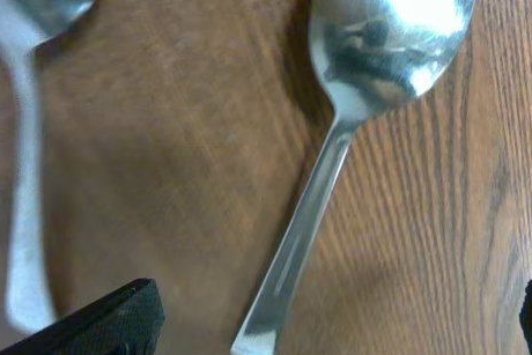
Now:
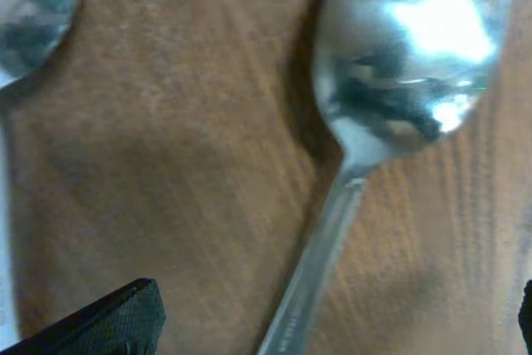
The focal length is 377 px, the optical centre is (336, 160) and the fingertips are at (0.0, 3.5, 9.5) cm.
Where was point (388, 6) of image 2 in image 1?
out of view
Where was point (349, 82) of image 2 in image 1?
[338, 47]
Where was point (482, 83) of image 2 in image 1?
[453, 54]
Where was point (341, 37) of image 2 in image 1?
[334, 9]
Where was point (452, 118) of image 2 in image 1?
[427, 80]
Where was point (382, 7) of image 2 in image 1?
out of view
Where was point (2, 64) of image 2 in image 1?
[38, 23]
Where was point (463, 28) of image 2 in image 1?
[439, 6]
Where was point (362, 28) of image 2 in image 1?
[352, 1]
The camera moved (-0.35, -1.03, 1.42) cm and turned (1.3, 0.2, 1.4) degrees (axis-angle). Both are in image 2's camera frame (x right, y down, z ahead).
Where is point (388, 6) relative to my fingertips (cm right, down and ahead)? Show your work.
Same point in image 1: out of view, so can't triangulate
Depth ≈ 8.6 cm
Right of the camera = (x - centre x) * depth / focal length = (388 - 336) * 8.6 / 377 = 1.2 cm
Down from the camera = (y - centre y) * depth / focal length = (6 - 160) * 8.6 / 377 = -3.5 cm
From the fingertips = (right, down, depth) - fingertips = (1.2, -3.5, 8.6) - (0.0, 3.5, 9.5) = (1.2, -7.0, -0.9) cm
Would closing now pinch that exact spot? no
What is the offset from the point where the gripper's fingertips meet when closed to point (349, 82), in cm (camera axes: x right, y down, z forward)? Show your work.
Same point in image 1: (338, 47)
Lens distortion: small
Without the rotation = (338, 47) rotated by (-1.3, -0.2, -1.4) degrees = (334, 56)
Parallax in y = 56 - 82 = -26 px
Pixels from centre = 56 - 160 = -104 px
Depth = (focal length * move down - pixels from centre * move ahead) / parallax = (377 * (-1.03) - (-104) * 1.42) / (-26) = (-388.31 - (-147.68)) / (-26) = -240.63 / (-26) = 9.3 cm
Right of the camera = (x - centre x) * depth / focal length = (349 - 336) * 9.3 / 377 = 0.3 cm
Down from the camera = (y - centre y) * depth / focal length = (82 - 160) * 9.3 / 377 = -1.9 cm
From the fingertips = (right, down, depth) - fingertips = (0.3, -1.9, 9.3) - (0.0, 3.5, 9.5) = (0.3, -5.4, -0.2) cm
Would closing now pinch that exact spot? no
